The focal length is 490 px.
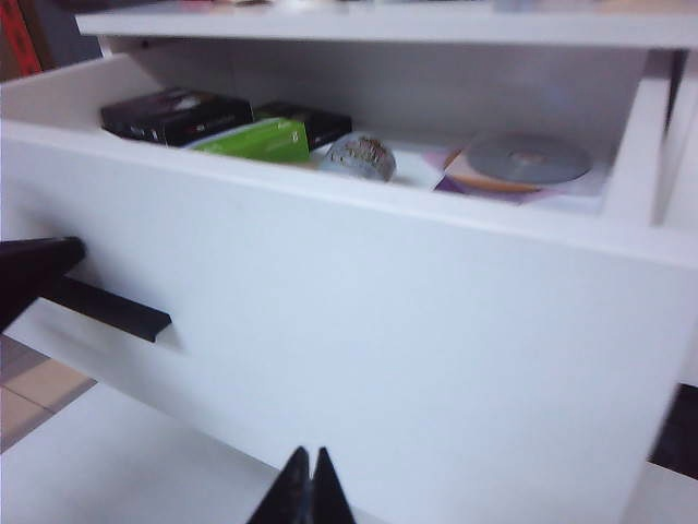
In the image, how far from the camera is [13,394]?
158.2 centimetres

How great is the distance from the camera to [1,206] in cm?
30.0

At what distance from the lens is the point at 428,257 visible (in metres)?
0.17

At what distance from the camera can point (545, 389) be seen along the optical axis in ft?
0.55

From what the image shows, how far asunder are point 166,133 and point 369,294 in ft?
1.20

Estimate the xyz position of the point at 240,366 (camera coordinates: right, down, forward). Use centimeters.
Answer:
(-6.2, 5.7, 27.0)

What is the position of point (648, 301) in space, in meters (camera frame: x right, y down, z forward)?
(0.079, 0.011, 0.135)

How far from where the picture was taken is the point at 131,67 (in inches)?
22.33

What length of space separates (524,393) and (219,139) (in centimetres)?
40.9

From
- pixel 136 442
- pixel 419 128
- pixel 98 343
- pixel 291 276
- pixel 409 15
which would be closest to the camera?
pixel 291 276

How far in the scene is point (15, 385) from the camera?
1611 millimetres

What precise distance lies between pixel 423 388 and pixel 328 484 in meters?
0.12

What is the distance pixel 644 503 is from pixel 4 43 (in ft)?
6.51

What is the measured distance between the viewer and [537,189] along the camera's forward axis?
421mm

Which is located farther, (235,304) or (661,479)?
(661,479)

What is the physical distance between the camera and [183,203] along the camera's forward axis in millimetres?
218

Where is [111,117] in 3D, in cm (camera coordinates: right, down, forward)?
(-25.2, -14.8, 51.7)

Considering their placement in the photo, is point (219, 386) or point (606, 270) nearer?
point (606, 270)

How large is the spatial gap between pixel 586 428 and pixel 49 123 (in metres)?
0.55

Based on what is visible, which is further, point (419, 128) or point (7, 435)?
point (7, 435)

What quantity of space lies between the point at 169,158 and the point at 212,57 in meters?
0.50

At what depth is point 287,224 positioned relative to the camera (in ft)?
0.64

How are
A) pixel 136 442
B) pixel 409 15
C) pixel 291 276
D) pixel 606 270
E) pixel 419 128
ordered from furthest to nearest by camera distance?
1. pixel 419 128
2. pixel 136 442
3. pixel 409 15
4. pixel 291 276
5. pixel 606 270
